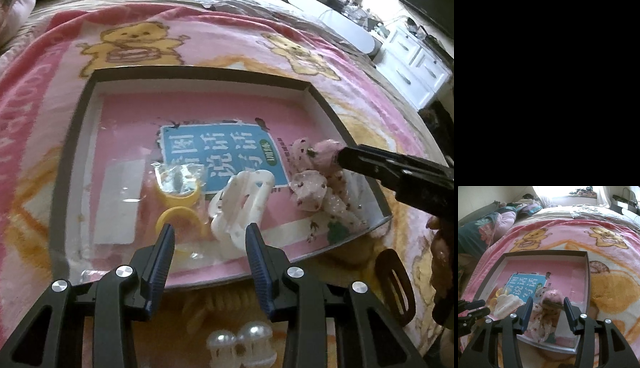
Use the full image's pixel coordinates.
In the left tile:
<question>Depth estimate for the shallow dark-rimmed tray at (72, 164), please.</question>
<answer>Estimated at 5.8in.</answer>
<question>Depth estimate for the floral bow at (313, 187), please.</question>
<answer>Estimated at 7.1in.</answer>
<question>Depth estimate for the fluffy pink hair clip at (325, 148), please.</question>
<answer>Estimated at 7.9in.</answer>
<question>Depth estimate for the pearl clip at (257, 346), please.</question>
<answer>Estimated at 4.4in.</answer>
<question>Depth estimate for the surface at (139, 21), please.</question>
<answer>Estimated at 14.0in.</answer>
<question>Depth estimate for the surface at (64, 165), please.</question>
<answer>Estimated at 5.3in.</answer>
